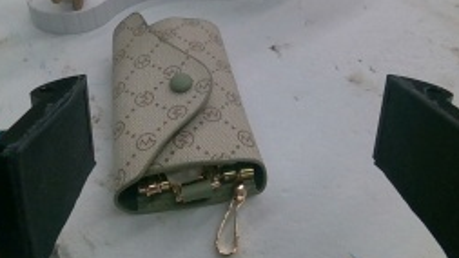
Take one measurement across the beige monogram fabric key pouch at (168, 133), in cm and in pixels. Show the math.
True size ≈ 5.8 cm
Edges: (115, 134), (251, 132)
Size in pixels = √((251 - 115)² + (134 - 132)²) = 136 px
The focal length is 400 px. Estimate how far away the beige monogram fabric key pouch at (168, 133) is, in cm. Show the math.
Distance from the camera = focal length · true size / size in pixels = 400 · 5.8 / 136 = 17.1 cm
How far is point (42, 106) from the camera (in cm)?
8.4
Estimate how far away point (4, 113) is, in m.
0.207
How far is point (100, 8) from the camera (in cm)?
26.0
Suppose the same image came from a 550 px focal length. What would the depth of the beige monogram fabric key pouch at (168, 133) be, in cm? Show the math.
Distance from the camera = focal length · true size / size in pixels = 550 · 5.8 / 136 = 23.5 cm
